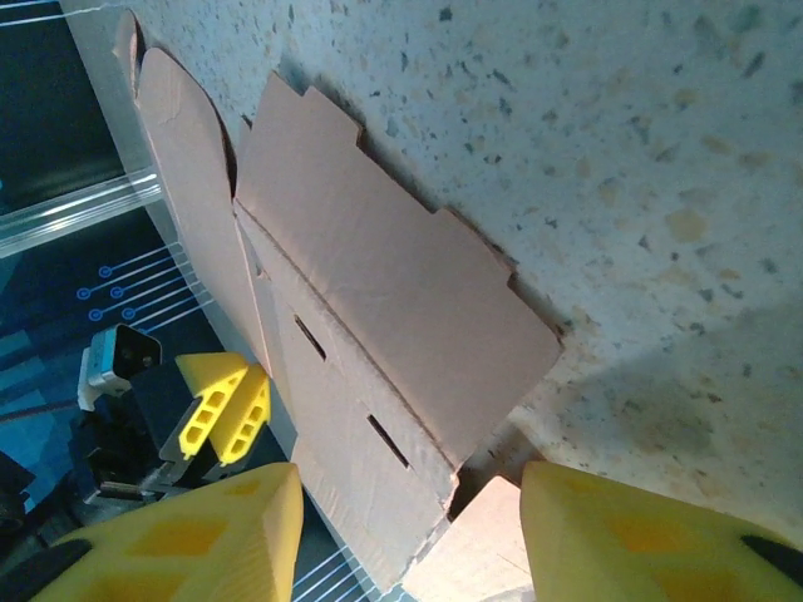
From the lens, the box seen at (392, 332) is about 0.118 m away.
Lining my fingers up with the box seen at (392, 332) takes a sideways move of 0.004 m left.
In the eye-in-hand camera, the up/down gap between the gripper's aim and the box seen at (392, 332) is 0.014 m up.
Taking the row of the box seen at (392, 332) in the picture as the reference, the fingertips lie below it.
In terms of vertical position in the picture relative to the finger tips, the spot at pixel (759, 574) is further down.
